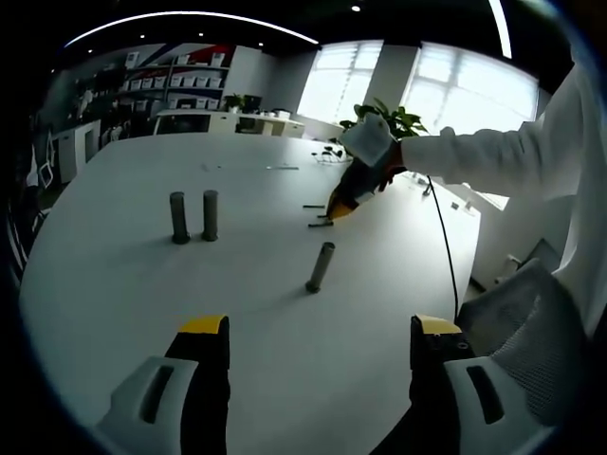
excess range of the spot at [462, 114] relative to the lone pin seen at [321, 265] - 140.7 cm
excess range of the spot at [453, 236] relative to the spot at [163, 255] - 35.6 cm
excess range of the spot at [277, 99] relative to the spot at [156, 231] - 408.7 cm
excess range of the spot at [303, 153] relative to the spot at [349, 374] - 70.5 cm
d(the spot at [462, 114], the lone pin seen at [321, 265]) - 265.5 cm
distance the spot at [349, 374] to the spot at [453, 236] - 59.0 cm
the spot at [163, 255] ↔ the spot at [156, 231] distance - 5.5 cm
